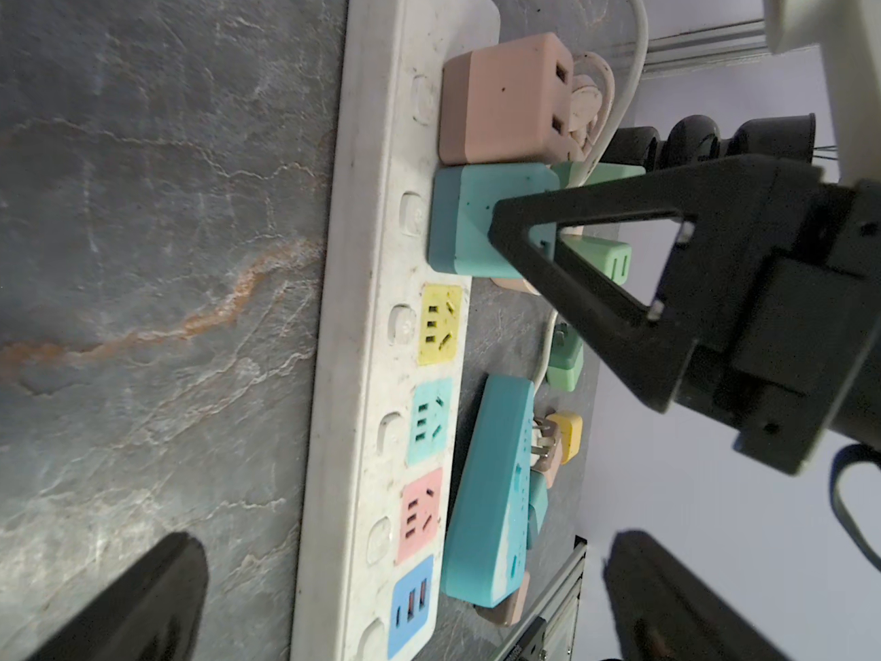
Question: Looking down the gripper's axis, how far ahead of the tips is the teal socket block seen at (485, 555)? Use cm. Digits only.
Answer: 10.1

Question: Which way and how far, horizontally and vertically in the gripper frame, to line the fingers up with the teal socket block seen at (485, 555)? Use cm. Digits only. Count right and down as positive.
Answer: [+4.8, +14.3]

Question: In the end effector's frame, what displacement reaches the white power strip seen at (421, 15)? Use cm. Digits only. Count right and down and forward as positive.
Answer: [+0.9, -9.9, +13.6]

